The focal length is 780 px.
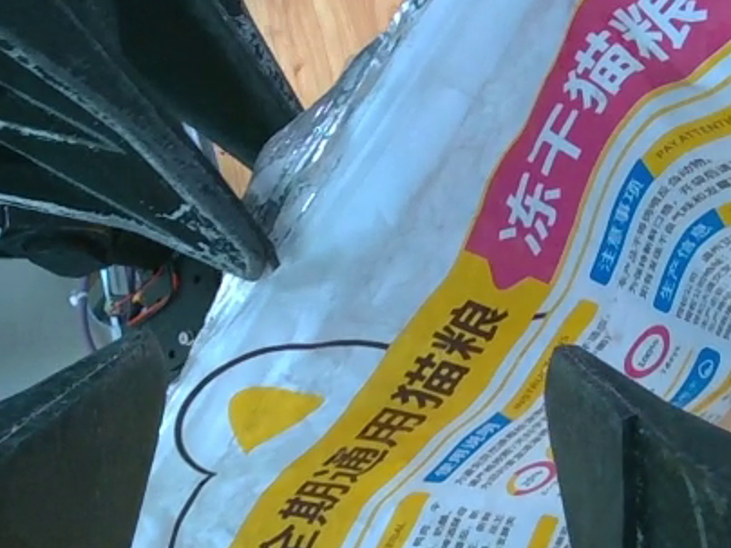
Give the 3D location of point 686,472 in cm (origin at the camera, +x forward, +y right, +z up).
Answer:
(8.1, 3.4, -2.1)

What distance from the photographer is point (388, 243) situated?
0.535ft

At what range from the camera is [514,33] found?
0.493ft

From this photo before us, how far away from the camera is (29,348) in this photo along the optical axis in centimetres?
65.9

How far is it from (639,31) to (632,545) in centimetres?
11.0

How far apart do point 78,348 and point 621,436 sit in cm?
58.8

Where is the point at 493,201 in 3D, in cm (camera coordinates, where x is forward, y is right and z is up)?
(16.9, 2.8, 1.6)

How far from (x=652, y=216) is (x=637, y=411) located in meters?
0.11

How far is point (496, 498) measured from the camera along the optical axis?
0.24 meters

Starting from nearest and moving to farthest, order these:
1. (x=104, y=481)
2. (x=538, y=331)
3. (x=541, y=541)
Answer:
(x=104, y=481) < (x=538, y=331) < (x=541, y=541)

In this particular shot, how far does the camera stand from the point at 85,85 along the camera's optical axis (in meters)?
0.13

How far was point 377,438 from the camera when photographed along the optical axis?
7.68 inches

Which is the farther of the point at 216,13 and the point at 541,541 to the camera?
the point at 541,541

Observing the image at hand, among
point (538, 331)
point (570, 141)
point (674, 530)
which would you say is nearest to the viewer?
point (674, 530)

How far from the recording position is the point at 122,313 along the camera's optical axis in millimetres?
588

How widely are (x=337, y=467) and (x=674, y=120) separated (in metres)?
0.12

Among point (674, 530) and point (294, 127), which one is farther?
point (294, 127)

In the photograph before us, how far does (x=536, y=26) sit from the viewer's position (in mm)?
152

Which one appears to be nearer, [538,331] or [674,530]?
[674,530]

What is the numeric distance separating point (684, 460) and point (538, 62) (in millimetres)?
96

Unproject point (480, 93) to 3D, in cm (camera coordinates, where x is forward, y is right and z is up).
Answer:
(15.4, 2.3, 3.6)

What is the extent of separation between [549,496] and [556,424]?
0.403ft

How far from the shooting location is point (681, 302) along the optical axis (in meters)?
0.22
